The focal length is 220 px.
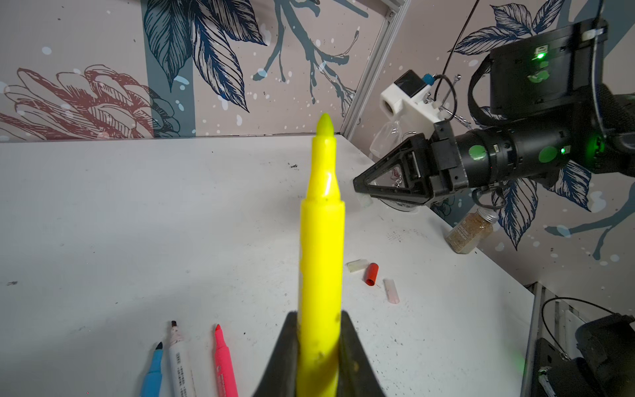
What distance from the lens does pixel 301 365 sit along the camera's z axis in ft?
0.22

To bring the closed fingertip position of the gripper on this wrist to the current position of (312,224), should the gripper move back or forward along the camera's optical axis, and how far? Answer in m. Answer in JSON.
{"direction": "back", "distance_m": 0.030}

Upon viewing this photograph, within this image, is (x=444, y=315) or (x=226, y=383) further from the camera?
(x=444, y=315)

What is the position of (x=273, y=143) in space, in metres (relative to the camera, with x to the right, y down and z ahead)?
(-0.123, -0.136, 0.638)

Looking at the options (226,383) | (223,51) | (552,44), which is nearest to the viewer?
(552,44)

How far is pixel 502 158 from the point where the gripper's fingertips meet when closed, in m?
0.23

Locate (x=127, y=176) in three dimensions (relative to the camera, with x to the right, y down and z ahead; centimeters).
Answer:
(-31.7, -2.7, 37.5)

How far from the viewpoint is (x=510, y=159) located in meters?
0.22

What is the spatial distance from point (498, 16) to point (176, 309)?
844 millimetres

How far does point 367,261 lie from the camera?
1.391 ft

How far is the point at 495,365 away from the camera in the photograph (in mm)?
354

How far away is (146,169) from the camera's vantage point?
1.321ft

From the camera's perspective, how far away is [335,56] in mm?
697

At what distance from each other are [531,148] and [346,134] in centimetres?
74.2

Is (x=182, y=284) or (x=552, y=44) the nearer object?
(x=552, y=44)

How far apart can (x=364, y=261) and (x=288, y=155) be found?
0.34m

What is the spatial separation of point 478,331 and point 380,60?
29.88 inches

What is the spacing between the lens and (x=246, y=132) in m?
0.66

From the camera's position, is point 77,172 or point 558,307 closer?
point 77,172

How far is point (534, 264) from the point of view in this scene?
22.62 inches

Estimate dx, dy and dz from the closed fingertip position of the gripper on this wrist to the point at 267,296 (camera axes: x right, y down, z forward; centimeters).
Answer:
(-6.8, 8.3, 21.3)

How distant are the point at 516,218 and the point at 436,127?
0.56 m

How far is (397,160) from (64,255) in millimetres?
402

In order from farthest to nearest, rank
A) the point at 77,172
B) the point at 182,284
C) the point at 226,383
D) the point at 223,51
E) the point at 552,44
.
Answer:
the point at 223,51 → the point at 77,172 → the point at 182,284 → the point at 226,383 → the point at 552,44

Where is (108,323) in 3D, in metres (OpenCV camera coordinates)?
(-0.215, 0.126, 0.231)

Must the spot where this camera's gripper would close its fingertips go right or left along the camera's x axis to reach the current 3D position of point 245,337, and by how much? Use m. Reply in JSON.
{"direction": "left", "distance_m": 0.084}

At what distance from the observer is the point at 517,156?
213 millimetres
